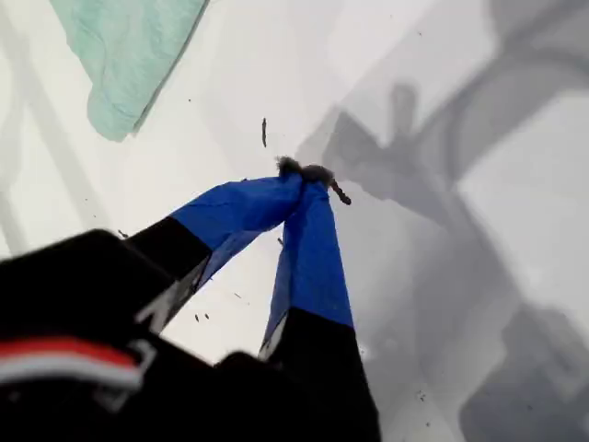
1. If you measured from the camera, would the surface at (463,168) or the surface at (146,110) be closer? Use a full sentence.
Between the surface at (463,168) and the surface at (146,110), the one more in the foreground is the surface at (463,168).
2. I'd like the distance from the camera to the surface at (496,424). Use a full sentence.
The camera sees the surface at (496,424) at a depth of 17.0 cm.
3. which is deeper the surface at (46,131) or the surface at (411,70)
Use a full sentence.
Of the two, the surface at (46,131) and the surface at (411,70), the farther is the surface at (46,131).
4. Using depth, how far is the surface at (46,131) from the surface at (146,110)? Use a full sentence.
Taking depth into account, the surface at (46,131) and the surface at (146,110) are 13.5 cm apart.
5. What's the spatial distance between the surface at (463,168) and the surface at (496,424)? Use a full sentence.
The distance from the surface at (463,168) to the surface at (496,424) is 9.7 cm.
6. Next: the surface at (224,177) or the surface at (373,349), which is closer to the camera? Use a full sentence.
Between the surface at (224,177) and the surface at (373,349), the one closer to the camera is the surface at (373,349).
